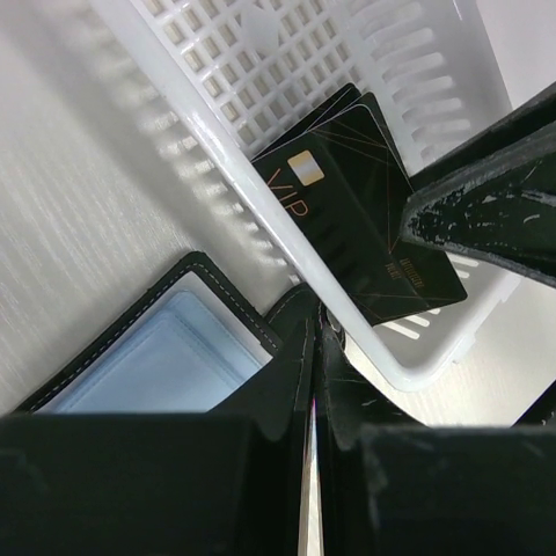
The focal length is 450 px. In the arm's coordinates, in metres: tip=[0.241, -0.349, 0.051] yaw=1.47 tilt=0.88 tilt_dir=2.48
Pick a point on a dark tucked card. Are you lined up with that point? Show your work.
Dark tucked card: pixel (335, 173)
Where the gripper would land if lowered straight down: (267, 317)
Gap right in the image ≈ 0.015 m
Gap up in the image ≈ 0.054 m
Image right, in the arm's axes = (cos(yaw), sin(yaw)) = (cos(1.47), sin(1.47)) = (0.101, 0.995)
Image up, in the arm's axes = (-sin(yaw), cos(yaw)) = (-0.995, 0.101)
Move = gap right × image right + gap up × image up = 0.015 × (0.101, 0.995) + 0.054 × (-0.995, 0.101) = (-0.052, 0.020) m
New position = tip + move = (0.241, -0.349) + (-0.052, 0.020) = (0.189, -0.329) m
Distance to move = √((-0.052)² + 0.020²) = 0.056 m
Lined up (within 0.02 m)? 0.056 ≥ 0.02, so no
